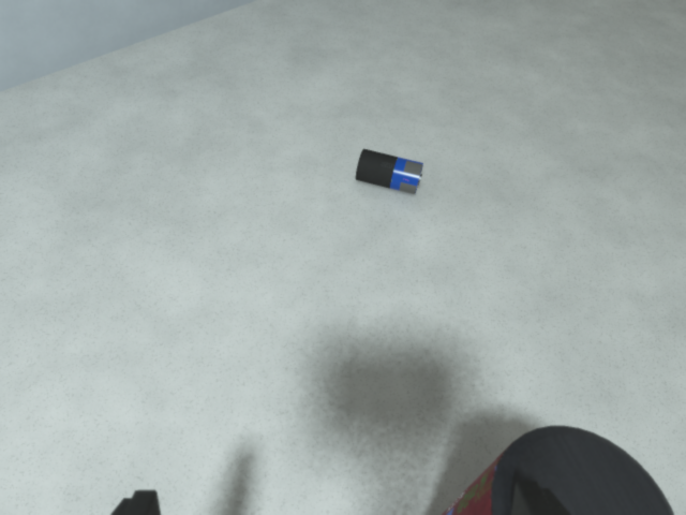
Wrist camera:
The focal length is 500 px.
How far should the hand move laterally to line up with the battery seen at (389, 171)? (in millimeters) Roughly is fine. The lateral move that lines the hand up with the battery seen at (389, 171) is 44 millimetres right.
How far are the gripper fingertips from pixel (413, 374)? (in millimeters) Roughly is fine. Measured from the fingertips, pixel (413, 374) is 186 millimetres away.
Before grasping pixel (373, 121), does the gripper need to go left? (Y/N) N
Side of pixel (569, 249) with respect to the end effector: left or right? Measured against the claw, pixel (569, 249) lies right.
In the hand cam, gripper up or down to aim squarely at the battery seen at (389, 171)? In my own camera frame, to point at the battery seen at (389, 171) I have to go up.
